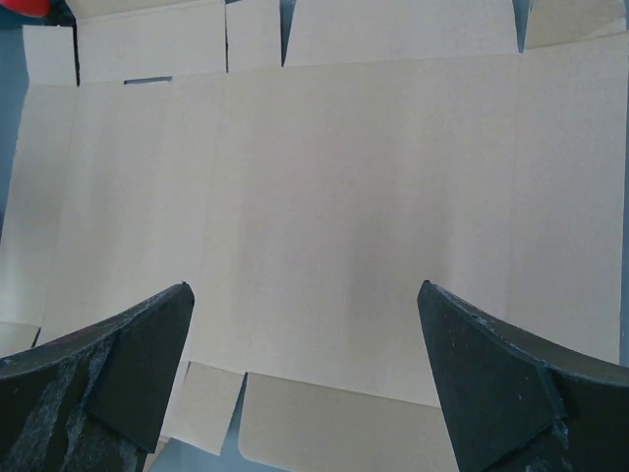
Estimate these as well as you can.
distance from camera to point x=95, y=30: 41 centimeters
point x=280, y=48 depth: 33 centimeters
lens-to-point x=388, y=99 distance: 30 centimeters
depth to point x=162, y=95: 37 centimeters
estimated 3D distance, point x=280, y=48 to point x=95, y=30: 23 centimeters
